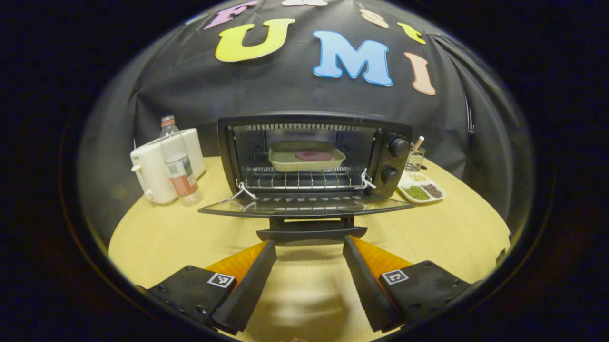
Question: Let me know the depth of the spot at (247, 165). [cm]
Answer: Approximately 32.0 centimetres.

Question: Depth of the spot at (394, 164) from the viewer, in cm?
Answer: 25.9 centimetres, roughly.

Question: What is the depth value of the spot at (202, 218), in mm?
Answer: About 265 millimetres.

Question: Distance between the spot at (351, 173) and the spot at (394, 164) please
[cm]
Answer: Roughly 11.0 centimetres.

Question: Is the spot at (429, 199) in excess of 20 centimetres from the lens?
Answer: Yes

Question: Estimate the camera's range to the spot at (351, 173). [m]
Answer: Roughly 0.346 metres.

